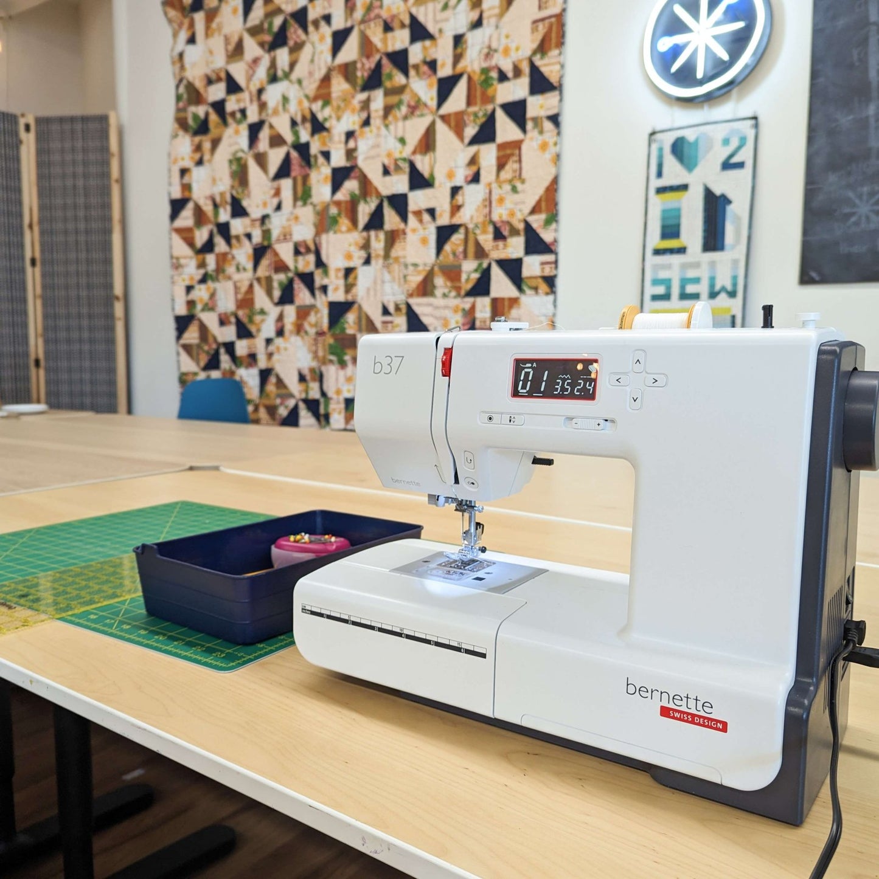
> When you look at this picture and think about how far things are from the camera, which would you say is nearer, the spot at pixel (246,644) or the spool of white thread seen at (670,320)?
Going with the spool of white thread seen at (670,320).
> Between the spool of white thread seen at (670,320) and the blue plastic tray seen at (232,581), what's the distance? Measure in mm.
It comes to 412 mm.
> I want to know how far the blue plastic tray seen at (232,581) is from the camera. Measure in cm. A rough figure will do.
Roughly 99 cm.
